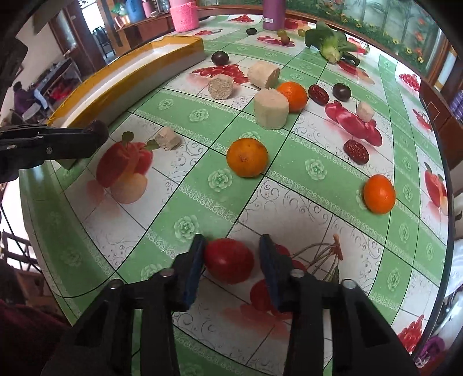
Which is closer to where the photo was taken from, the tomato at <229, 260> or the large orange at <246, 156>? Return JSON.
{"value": "tomato"}

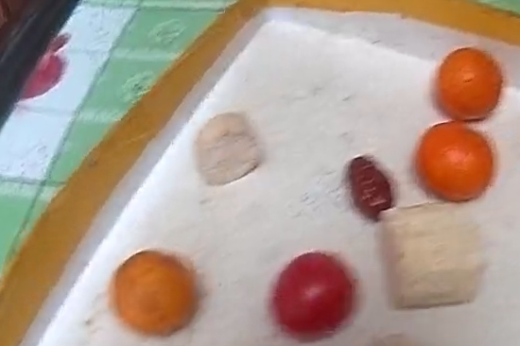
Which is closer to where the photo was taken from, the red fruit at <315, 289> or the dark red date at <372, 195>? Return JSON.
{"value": "red fruit"}

